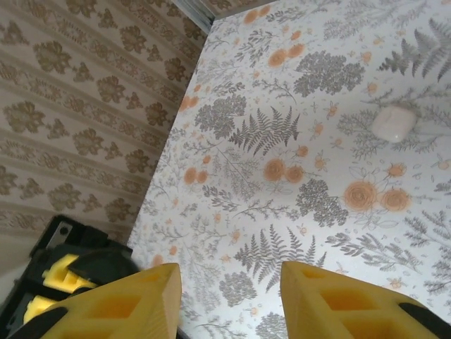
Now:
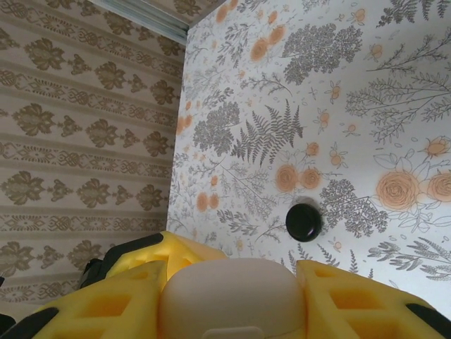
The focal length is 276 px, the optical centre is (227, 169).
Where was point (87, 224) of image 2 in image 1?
[74, 169]
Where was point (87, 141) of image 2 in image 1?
[95, 92]
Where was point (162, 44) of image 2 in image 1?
[186, 26]
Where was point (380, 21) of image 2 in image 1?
[380, 66]
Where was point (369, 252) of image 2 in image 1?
[327, 239]
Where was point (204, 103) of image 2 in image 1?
[213, 90]
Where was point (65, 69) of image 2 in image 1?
[93, 19]
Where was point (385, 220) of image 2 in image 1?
[345, 217]
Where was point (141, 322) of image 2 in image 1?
on the gripper
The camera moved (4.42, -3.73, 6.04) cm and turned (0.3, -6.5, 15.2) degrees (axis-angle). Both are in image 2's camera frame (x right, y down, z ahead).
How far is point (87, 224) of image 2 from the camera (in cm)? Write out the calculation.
In image 1: (74, 169)
Lens distortion: small
With the camera's turn undone = (74, 169) rotated by (-0.3, 6.5, -15.2) degrees = (117, 204)
Parallax in x = 117 − 87 = 30 px
Pixels from centre = 117 − 227 = -110 px
Depth = (focal length × move right − pixels from centre × move ahead) / parallax = (276 × 4.42 − (-110) × 6.04) / 30 = (1219.92 − (-664.4)) / 30 = 1884.32 / 30 = 62.8 cm
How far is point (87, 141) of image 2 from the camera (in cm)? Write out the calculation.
In image 1: (95, 92)
Lens distortion: small
With the camera's turn undone = (95, 92) rotated by (-0.3, 6.5, -15.2) degrees = (117, 129)
Parallax in x = 117 − 87 = 30 px
Pixels from centre = 117 − 227 = -110 px
Depth = (focal length × move right − pixels from centre × move ahead) / parallax = (276 × 4.42 − (-110) × 6.04) / 30 = (1219.92 − (-664.4)) / 30 = 1884.32 / 30 = 62.8 cm
